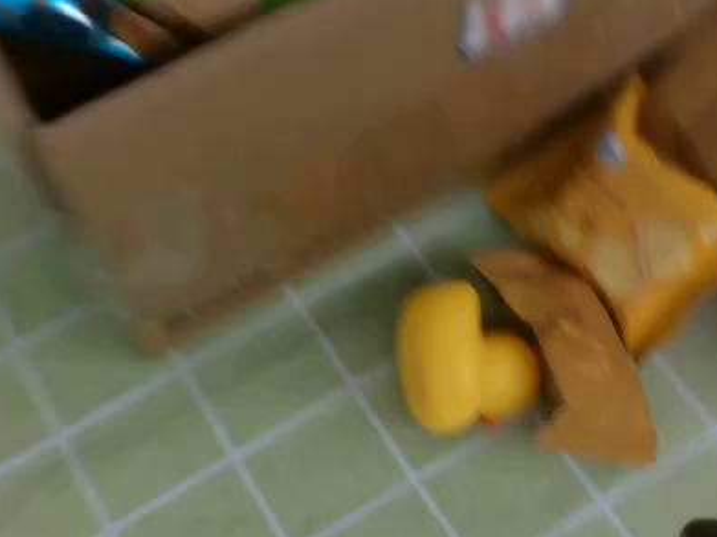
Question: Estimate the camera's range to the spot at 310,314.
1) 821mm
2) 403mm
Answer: 2

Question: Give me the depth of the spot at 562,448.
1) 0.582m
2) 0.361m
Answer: 2

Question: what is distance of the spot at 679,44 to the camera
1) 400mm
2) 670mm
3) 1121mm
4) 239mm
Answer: 1

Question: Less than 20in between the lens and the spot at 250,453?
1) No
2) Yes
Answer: 2

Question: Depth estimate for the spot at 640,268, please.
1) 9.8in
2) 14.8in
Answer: 2

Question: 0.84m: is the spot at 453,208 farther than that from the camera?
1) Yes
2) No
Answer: 2

